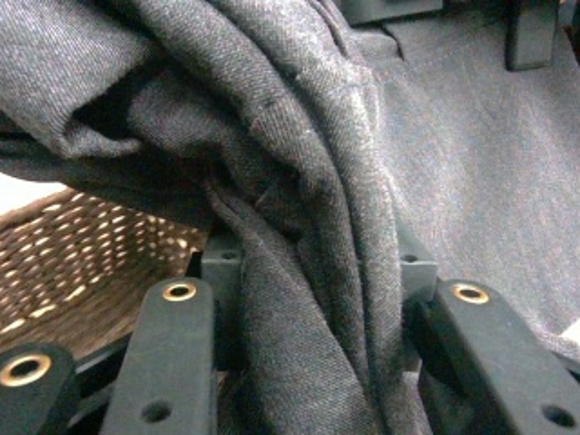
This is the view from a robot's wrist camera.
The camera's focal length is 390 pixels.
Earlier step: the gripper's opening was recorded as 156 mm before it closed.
Query: Measure how far the spot at pixel (200,153) and the cloth near (307,182) are from each other.
Result: About 2.4 cm.
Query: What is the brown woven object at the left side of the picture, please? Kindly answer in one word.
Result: Basket
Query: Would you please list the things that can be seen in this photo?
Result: A grey piece of fabric, a brown woven basket and dark gripper parts with brass-coloured rings are in view.
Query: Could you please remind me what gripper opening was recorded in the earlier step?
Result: 156 mm
Query: How far apart are the spot at pixel (553,267) and the spot at pixel (461,207) in real space, point to point?
Result: My estimate is 5.4 cm.
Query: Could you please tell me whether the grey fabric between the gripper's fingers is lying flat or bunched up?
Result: It is bunched up into folds between the fingers.
Query: which of the spot at pixel (240,154) and the spot at pixel (553,267) does the camera see from farther away
Result: I'd go with the spot at pixel (553,267).
